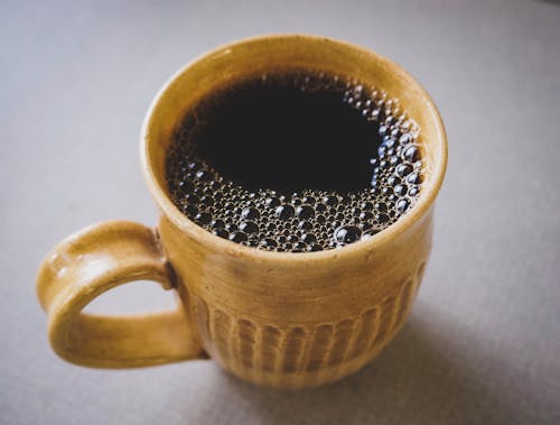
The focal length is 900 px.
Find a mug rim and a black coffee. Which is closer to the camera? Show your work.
Mug rim: pixel (295, 256), depth ≈ 23.1 cm
Black coffee: pixel (295, 162), depth ≈ 28.7 cm
Comparison: 23.1 < 28.7
Answer: mug rim
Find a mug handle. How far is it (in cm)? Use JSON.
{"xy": [100, 275], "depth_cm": 25.4}
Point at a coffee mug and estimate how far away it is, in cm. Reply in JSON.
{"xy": [235, 277], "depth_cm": 24.1}
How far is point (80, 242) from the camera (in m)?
0.261
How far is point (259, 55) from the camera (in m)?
0.288
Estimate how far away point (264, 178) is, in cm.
27.7
